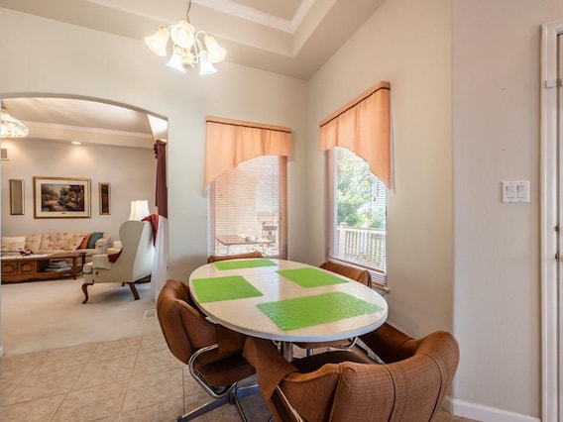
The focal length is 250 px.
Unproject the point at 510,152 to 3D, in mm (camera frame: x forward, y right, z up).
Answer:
(1337, 1255, 321)

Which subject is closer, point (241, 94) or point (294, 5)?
point (294, 5)

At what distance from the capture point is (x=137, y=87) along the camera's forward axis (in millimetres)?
2353

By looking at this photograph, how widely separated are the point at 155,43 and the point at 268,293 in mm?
1731

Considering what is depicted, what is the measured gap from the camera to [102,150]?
5705 millimetres

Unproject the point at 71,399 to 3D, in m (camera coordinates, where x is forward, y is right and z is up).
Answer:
(1.59, -1.31, -1.19)

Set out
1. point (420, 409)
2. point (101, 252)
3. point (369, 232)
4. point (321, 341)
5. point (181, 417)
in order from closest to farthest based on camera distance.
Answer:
1. point (420, 409)
2. point (321, 341)
3. point (181, 417)
4. point (369, 232)
5. point (101, 252)

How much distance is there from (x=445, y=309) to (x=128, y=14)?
3.16 metres

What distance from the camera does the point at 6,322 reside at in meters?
2.75

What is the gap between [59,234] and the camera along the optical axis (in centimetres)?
524

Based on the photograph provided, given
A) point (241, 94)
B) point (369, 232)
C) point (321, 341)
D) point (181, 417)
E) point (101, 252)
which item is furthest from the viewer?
point (101, 252)

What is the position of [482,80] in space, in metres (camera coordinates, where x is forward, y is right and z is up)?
(1.37, 1.13, 0.73)

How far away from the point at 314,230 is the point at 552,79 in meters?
2.13

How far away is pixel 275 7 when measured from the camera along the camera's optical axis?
2.32 metres

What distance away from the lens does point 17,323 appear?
2.73 meters

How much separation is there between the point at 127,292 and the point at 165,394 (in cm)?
278

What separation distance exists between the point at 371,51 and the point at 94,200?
6134 millimetres

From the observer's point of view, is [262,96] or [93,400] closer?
[93,400]

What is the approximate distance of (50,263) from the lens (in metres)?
4.65

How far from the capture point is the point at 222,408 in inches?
59.2

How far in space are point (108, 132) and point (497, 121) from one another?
6509mm

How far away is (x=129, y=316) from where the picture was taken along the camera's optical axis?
2.96 metres

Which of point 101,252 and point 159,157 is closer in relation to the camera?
point 159,157
